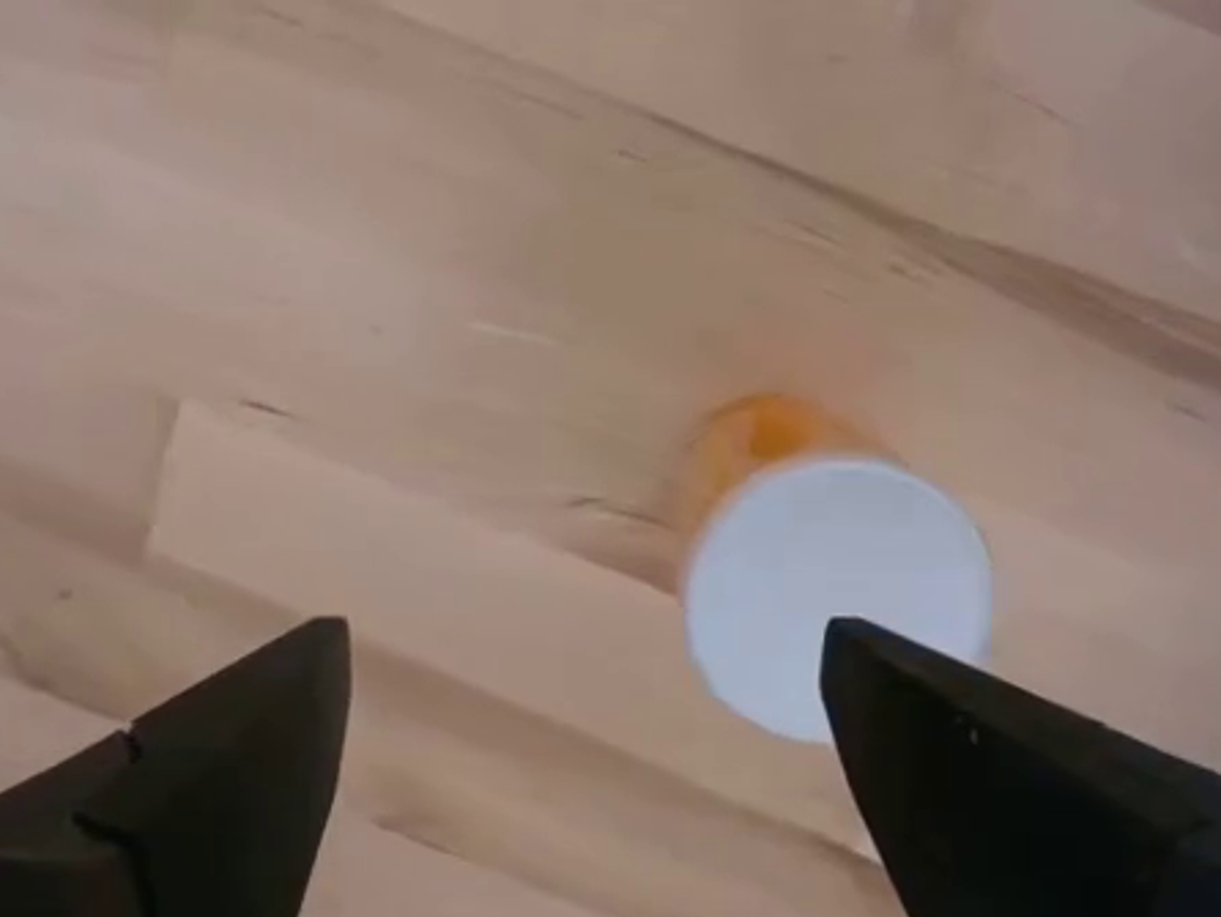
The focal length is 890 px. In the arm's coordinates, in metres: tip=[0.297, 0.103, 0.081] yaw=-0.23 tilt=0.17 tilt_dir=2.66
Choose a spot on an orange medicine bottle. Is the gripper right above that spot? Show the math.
Orange medicine bottle: pixel (817, 562)
Spot straight below the gripper: (632, 452)
Offset right in the picture: about 0.029 m
Offset up in the picture: about 0.004 m
Picture right, in the arm's axes = (cos(yaw), sin(yaw)) = (cos(-0.23), sin(-0.23)) = (0.974, -0.228)
Picture up, in the arm's axes = (-sin(yaw), cos(yaw)) = (0.228, 0.974)
Move = offset right * picture right + offset up * picture up = 0.029 * (0.974, -0.228) + 0.004 * (0.228, 0.974) = (0.029, -0.003) m
Target = tip + move = (0.297, 0.103) + (0.029, -0.003) = (0.326, 0.100) m
Length of the move = sqrt(0.029^2 + (-0.003)^2) = 0.029 m
Lined up (within 0.02 m)? 0.029 >= 0.02, so no
